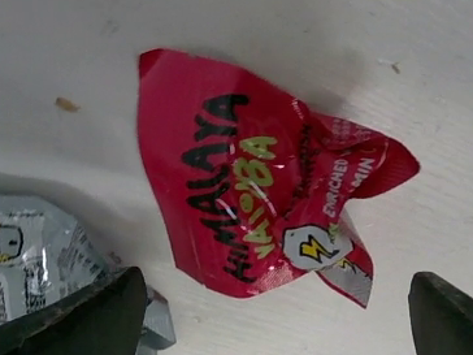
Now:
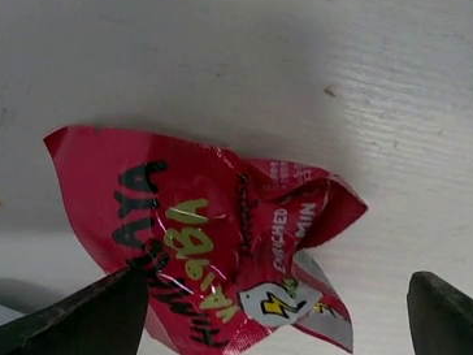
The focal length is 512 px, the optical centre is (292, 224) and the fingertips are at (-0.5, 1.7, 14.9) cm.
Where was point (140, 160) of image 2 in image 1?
[226, 91]
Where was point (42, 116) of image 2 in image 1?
[141, 34]
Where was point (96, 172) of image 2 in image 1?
[182, 94]
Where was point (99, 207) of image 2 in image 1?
[176, 127]
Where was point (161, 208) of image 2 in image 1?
[237, 138]
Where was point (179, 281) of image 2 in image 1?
[232, 210]
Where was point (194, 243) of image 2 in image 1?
[258, 176]
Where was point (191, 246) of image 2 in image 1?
[255, 177]
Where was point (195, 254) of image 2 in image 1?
[256, 185]
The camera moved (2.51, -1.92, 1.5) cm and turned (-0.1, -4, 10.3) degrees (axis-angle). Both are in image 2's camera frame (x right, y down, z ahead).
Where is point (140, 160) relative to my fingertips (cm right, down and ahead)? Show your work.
In image 1: (226, 91)
Lens distortion: small
Corrected for the turn = (226, 91) rotated by (0.1, 4, -10.3) degrees = (239, 102)
Parallax in x = 239 − 140 = 99 px
Pixels from centre = 239 − 292 = -53 px
Depth = (focal length × move right − pixels from centre × move ahead) / parallax = (512 × 2.51 − (-53) × 1.5) / 99 = (1285.12 − (-79.5)) / 99 = 1364.62 / 99 = 13.8 cm
Right of the camera = (x − centre x) × depth / focal length = (140 − 292) × 13.8 / 512 = -4.1 cm
Down from the camera = (y − centre y) × depth / focal length = (160 − 224) × 13.8 / 512 = -1.7 cm
From the fingertips = (right, down, depth) − fingertips = (-4.1, -1.7, 13.8) − (-0.5, 1.7, 14.9) = (-3.6, -3.4, -1.1) cm
Is that point where the fingertips would close? no
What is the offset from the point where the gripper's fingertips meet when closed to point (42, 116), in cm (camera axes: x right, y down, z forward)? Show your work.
In image 1: (141, 34)
Lens distortion: small
Corrected for the turn = (141, 34) rotated by (0.1, 4, -10.3) degrees = (148, 63)
Parallax in x = 148 − 42 = 106 px
Pixels from centre = 148 − 292 = -144 px
Depth = (focal length × move right − pixels from centre × move ahead) / parallax = (512 × 2.51 − (-144) × 1.5) / 106 = (1285.12 − (-216)) / 106 = 1501.12 / 106 = 14.2 cm
Right of the camera = (x − centre x) × depth / focal length = (42 − 292) × 14.2 / 512 = -6.9 cm
Down from the camera = (y − centre y) × depth / focal length = (116 − 224) × 14.2 / 512 = -3.0 cm
From the fingertips = (right, down, depth) − fingertips = (-6.9, -3.0, 14.2) − (-0.5, 1.7, 14.9) = (-6.4, -4.7, -0.7) cm
Is that point where the fingertips would close? no
